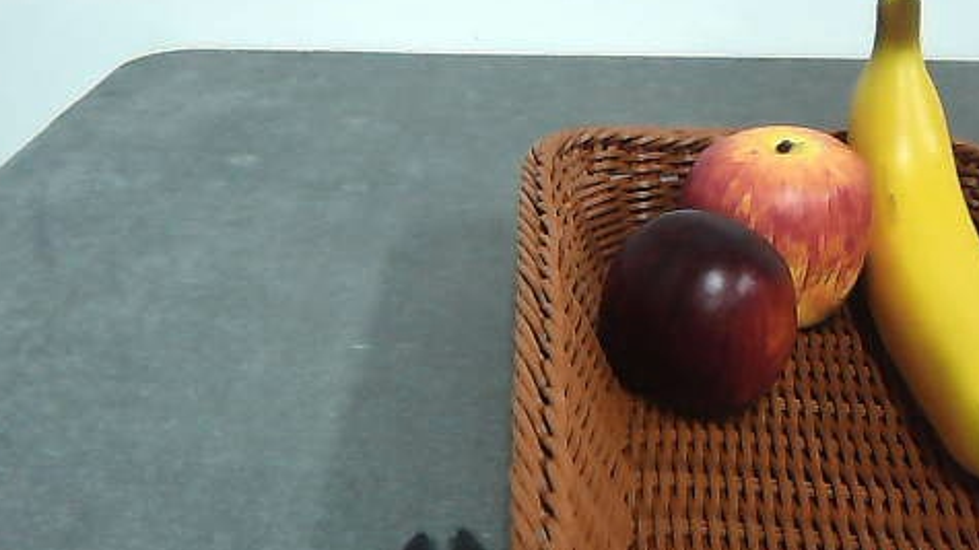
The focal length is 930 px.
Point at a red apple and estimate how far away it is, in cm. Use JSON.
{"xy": [782, 204], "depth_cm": 32.5}
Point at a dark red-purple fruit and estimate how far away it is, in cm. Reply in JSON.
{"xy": [699, 310], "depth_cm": 29.0}
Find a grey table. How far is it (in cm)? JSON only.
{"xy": [141, 435], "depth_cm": 32.1}
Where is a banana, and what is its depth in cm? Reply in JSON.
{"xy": [947, 283], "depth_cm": 31.6}
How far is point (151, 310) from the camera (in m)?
0.390
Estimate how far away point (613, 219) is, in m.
0.393
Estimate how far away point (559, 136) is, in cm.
38.4
